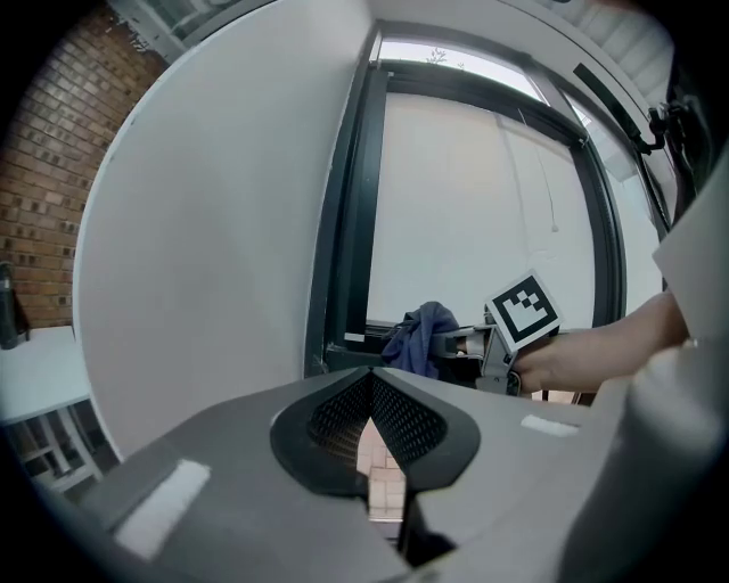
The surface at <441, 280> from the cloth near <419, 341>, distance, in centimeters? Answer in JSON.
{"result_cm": 19.6}

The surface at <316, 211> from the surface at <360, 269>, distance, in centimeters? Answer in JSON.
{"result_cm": 12.7}

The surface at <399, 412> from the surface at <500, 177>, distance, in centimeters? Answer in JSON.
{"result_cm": 58.1}

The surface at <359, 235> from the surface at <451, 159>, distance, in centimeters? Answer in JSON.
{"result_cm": 35.0}

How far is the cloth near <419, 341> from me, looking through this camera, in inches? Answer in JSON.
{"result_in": 8.3}

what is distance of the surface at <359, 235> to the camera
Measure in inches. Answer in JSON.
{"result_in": 11.3}

